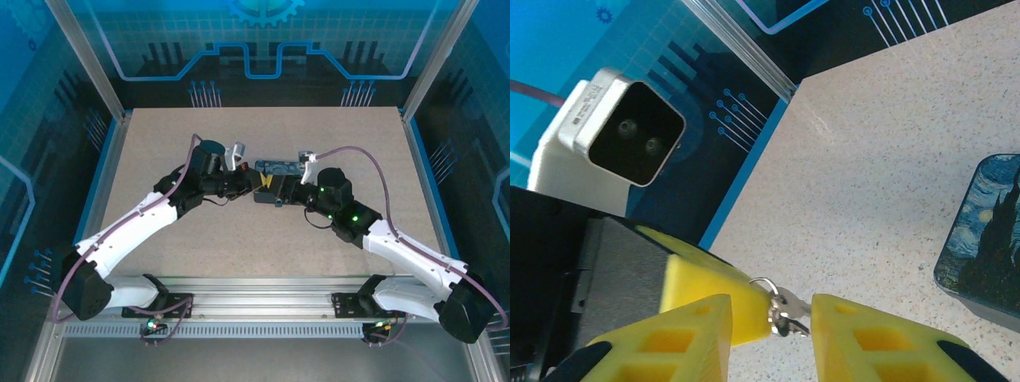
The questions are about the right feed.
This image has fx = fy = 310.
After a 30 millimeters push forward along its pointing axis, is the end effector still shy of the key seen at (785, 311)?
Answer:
No.
